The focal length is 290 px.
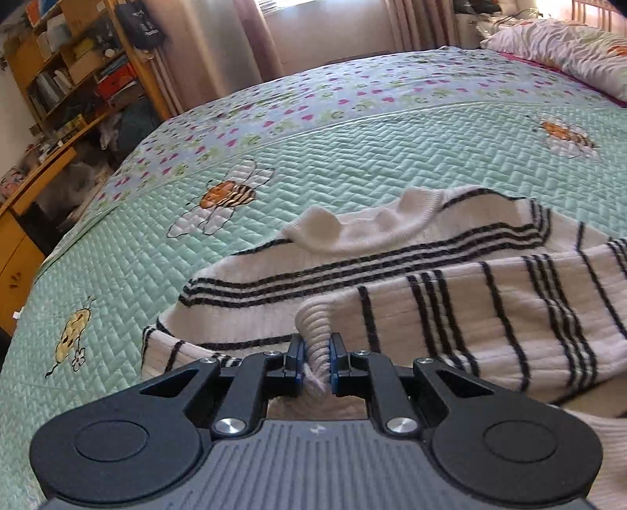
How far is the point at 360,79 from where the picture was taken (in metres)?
0.722

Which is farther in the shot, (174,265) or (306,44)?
(306,44)

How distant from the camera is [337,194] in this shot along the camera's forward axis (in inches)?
13.51

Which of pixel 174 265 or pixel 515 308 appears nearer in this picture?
pixel 515 308

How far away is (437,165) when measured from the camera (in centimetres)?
33.6

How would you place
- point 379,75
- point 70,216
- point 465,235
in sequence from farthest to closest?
point 70,216 → point 379,75 → point 465,235

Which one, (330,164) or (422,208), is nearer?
(422,208)

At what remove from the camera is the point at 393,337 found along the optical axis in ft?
0.562

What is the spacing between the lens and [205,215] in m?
0.399

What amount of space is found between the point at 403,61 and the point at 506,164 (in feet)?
2.706

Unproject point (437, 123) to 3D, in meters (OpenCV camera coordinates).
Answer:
(0.202, -0.249, 0.419)

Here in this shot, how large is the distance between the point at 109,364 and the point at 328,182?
1.146ft

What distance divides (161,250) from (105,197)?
20.25 inches

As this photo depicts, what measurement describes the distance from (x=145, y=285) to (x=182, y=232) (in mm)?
96

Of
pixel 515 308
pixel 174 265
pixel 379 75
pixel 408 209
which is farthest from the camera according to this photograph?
pixel 379 75

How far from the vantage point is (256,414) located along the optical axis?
0.216 ft

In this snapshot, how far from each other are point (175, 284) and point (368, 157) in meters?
0.303

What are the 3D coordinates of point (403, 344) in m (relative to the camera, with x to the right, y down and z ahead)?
(0.052, 0.044, 0.170)

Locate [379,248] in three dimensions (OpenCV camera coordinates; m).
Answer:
(0.053, -0.019, 0.246)

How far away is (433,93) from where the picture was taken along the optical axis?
53.1 cm

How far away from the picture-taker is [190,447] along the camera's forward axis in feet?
0.166

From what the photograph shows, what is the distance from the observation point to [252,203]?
380 millimetres

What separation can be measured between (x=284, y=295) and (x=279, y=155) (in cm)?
31.0
